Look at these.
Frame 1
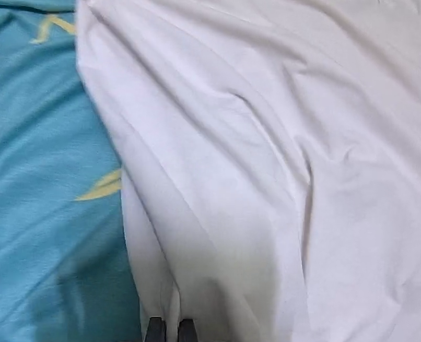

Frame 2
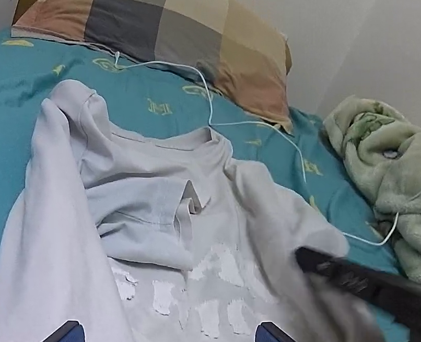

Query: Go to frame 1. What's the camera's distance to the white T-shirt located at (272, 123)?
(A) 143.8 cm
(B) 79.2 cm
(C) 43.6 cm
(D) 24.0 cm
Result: (D) 24.0 cm
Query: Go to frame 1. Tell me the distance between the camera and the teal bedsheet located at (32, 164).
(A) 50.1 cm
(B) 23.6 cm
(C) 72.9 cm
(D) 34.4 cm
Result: (B) 23.6 cm
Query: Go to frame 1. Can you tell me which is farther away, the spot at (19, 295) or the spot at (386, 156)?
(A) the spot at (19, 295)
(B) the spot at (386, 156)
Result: (B) the spot at (386, 156)
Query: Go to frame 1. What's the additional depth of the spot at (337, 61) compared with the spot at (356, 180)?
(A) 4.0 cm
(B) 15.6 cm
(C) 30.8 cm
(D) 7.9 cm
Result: (A) 4.0 cm
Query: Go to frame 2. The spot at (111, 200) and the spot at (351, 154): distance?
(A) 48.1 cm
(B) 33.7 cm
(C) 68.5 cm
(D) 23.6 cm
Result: (C) 68.5 cm
